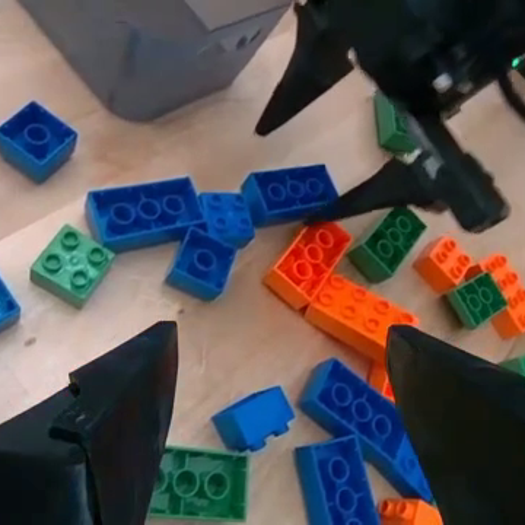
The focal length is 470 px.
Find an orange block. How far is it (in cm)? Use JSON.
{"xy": [295, 279], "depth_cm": 30.1}
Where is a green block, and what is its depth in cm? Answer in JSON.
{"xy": [72, 264], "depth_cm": 25.2}
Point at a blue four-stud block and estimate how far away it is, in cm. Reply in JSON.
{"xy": [255, 420], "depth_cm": 24.6}
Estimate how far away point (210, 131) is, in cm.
34.6
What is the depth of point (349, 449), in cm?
27.1
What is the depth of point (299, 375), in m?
0.30
